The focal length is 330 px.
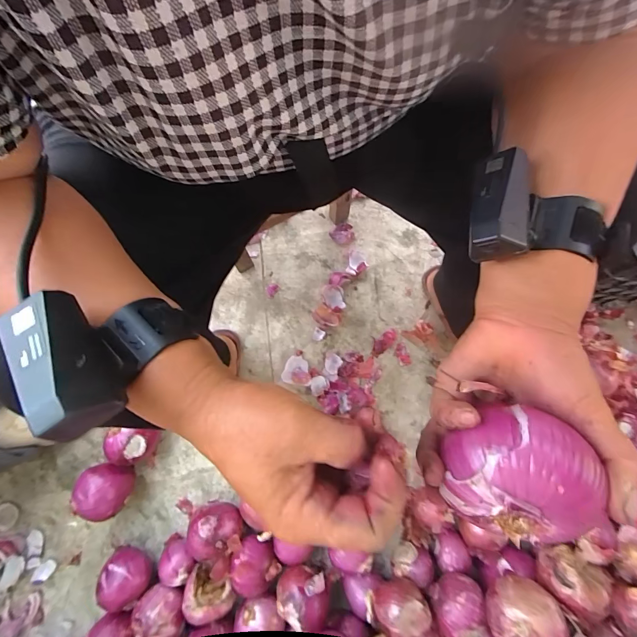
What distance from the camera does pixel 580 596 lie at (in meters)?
0.463

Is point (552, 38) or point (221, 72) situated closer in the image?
point (221, 72)

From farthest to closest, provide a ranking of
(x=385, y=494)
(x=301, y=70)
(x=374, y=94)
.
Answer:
(x=374, y=94)
(x=301, y=70)
(x=385, y=494)

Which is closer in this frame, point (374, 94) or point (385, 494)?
point (385, 494)

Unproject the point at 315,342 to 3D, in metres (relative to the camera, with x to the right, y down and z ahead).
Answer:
(-0.007, 0.053, 0.716)

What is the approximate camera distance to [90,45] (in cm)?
15.9

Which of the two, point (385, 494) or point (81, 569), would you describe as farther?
point (81, 569)

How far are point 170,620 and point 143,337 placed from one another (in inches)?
23.41

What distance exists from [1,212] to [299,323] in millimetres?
562

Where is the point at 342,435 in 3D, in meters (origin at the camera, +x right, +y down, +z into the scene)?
(0.012, 0.059, 0.165)

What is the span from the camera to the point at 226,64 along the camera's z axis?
0.582ft

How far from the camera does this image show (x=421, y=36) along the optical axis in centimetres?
19.4

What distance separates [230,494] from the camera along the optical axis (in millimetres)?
635

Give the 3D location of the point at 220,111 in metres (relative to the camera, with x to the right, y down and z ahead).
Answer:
(-0.057, -0.121, 0.192)

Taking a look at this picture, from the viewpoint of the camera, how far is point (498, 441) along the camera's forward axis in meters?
0.174

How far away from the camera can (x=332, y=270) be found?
0.752 metres

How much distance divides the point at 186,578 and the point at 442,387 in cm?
58.7

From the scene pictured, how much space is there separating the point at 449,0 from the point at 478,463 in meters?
0.254

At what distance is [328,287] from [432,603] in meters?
0.582

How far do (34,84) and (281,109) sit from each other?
0.465 ft

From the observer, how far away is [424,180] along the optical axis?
652 millimetres

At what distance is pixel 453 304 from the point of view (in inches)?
24.54

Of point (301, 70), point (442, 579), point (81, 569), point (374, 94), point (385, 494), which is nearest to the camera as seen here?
point (385, 494)
